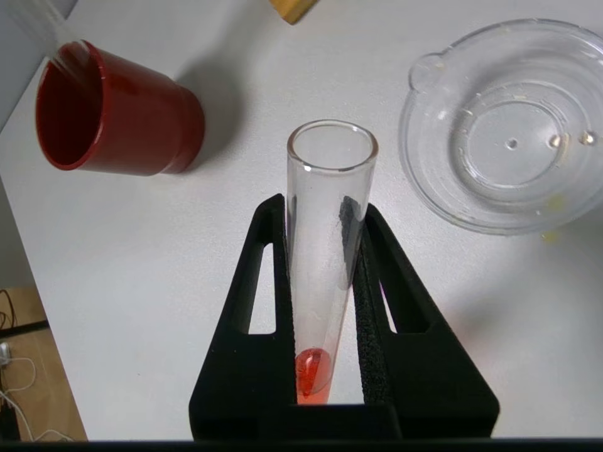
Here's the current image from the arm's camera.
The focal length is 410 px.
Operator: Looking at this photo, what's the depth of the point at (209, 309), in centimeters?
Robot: 31.4 cm
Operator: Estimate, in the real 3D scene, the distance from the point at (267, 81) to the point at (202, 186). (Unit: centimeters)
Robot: 9.5 cm
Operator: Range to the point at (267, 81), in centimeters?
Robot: 28.5 cm
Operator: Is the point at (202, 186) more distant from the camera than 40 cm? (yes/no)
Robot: No
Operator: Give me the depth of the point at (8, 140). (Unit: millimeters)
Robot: 479 mm
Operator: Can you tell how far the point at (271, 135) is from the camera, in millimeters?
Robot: 284 mm
